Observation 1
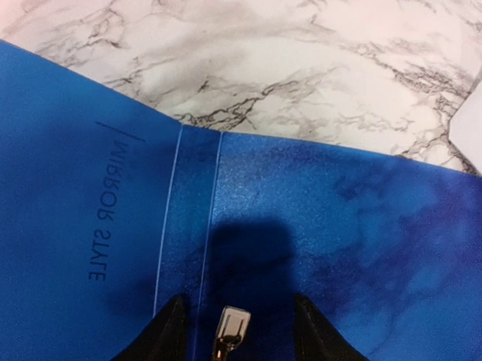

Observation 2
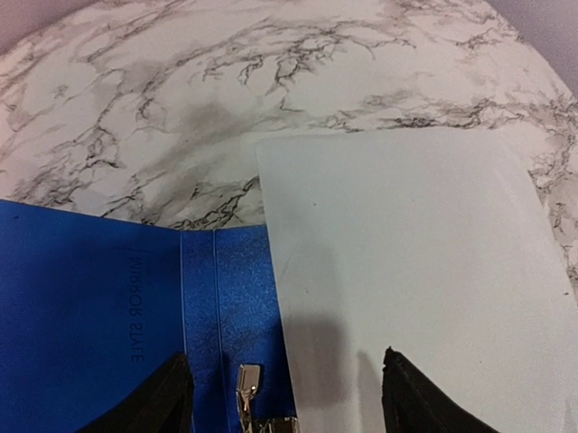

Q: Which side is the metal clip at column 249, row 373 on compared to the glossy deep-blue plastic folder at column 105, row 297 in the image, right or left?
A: Right
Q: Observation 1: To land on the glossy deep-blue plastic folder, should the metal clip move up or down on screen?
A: Up
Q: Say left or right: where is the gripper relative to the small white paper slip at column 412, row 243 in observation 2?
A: Left
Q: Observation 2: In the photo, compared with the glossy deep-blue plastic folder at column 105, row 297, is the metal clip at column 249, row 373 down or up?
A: Down
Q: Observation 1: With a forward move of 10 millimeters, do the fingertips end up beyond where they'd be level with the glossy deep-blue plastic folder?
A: No
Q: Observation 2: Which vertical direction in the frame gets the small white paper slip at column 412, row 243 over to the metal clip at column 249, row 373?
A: Down
